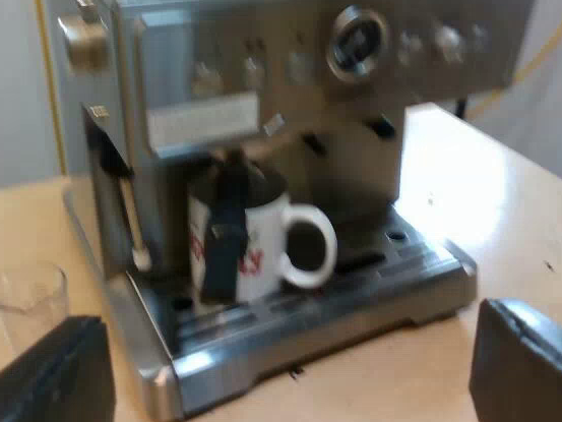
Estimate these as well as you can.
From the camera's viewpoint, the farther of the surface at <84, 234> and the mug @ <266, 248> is the surface at <84, 234>.
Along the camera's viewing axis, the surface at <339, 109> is 0.414 m out.
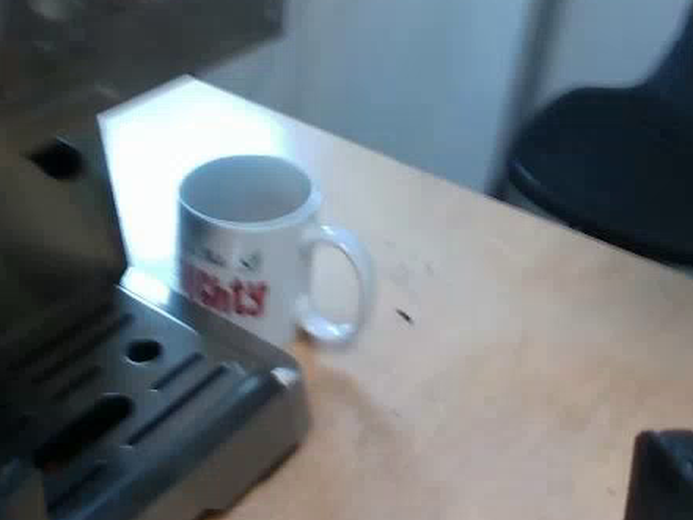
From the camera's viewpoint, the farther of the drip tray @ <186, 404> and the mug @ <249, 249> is the mug.
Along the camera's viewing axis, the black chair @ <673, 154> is 1.160 m out.
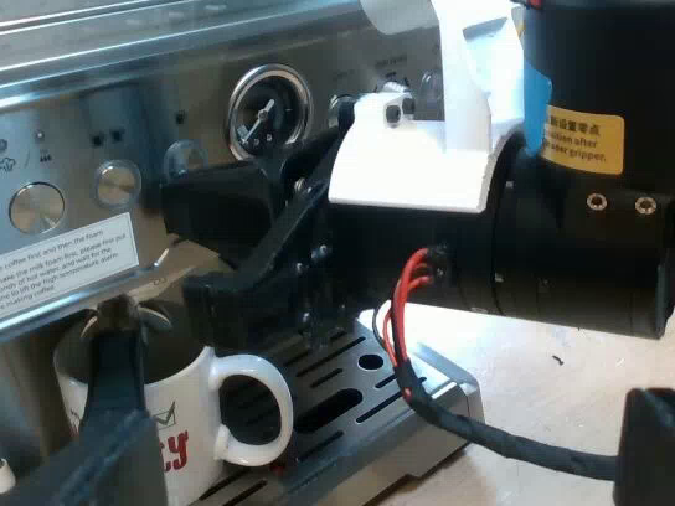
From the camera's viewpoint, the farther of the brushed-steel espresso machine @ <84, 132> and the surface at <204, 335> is the brushed-steel espresso machine @ <84, 132>.
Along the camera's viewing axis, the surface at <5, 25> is 0.263 m out.
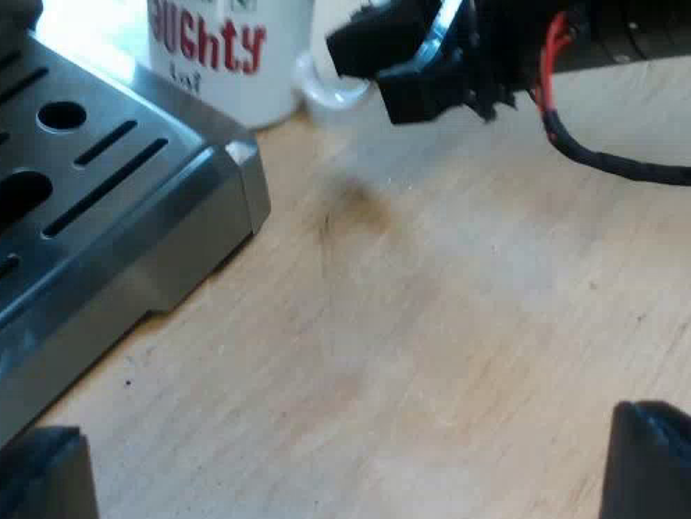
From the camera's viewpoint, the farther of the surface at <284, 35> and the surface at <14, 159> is the surface at <284, 35>.
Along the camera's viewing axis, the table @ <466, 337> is 0.372 m out.
